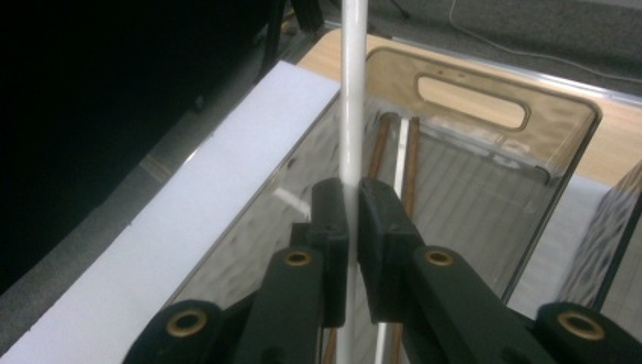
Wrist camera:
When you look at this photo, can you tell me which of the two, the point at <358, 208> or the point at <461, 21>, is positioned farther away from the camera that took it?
The point at <461, 21>
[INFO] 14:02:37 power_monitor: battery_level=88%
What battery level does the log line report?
The log line reports a battery level of 88%.
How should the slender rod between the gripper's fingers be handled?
It should be held firmly but gently so that it neither slips nor bends.
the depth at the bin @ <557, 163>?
234 millimeters
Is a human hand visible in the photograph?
No, none is visible.
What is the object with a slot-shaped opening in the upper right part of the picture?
It is a transparent, smoky-tinted bin with a cut-out handle.
